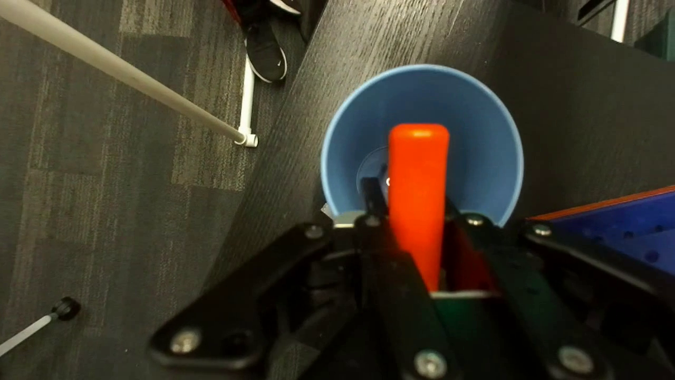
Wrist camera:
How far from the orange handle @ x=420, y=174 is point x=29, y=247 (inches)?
approx 67.0 in
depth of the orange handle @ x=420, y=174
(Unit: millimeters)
135 mm or so.
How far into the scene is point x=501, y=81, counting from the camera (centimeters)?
Point x=501, y=81 sits about 34.4 cm away.
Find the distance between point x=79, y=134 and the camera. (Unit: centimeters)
141.3 cm or so.
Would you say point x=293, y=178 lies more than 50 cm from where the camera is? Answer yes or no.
No.
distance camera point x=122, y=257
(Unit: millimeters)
1359 mm.
